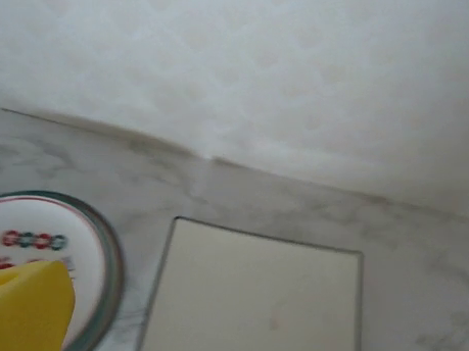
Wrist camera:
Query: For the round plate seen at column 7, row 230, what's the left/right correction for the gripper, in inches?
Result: Roughly 10.5 in left for the round plate seen at column 7, row 230.
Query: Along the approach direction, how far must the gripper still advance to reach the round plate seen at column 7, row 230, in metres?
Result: That'd be 0.235 m.
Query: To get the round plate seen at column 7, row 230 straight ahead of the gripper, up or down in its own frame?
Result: To aim directly at the round plate seen at column 7, row 230, the end effector must shift, in its own frame, down.
